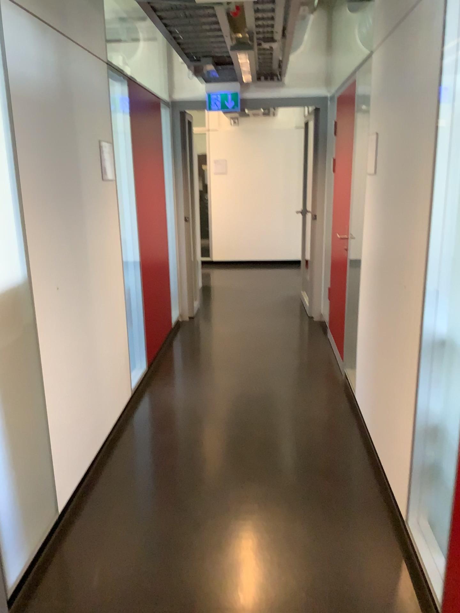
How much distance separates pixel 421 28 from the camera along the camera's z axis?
1861 mm

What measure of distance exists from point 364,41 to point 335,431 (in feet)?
7.31

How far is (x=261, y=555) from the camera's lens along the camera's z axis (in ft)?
6.82

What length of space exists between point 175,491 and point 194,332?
2.49 meters

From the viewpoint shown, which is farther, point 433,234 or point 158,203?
point 158,203

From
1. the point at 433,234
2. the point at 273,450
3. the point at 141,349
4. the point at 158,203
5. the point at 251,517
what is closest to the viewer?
the point at 433,234

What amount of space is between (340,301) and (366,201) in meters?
0.84

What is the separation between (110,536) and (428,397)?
146 centimetres

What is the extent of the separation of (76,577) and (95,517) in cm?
36

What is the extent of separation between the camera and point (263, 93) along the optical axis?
192 inches

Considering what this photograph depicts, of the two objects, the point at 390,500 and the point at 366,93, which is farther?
the point at 366,93

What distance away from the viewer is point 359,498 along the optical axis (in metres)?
2.43

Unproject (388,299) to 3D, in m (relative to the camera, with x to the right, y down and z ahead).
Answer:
(0.74, 0.00, 2.36)

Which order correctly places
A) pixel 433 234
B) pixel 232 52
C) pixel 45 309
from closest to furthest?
pixel 433 234 → pixel 45 309 → pixel 232 52

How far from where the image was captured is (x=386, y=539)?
2172 mm

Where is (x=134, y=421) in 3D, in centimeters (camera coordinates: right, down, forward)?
(-60, 77, 321)

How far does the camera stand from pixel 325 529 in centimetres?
223

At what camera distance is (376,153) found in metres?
2.44

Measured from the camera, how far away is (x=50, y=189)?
86.3 inches

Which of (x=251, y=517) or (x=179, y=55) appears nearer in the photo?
(x=251, y=517)

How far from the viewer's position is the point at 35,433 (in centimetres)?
205

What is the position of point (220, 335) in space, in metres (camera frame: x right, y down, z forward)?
(-0.08, 0.34, 4.83)

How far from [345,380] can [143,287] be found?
5.46 ft
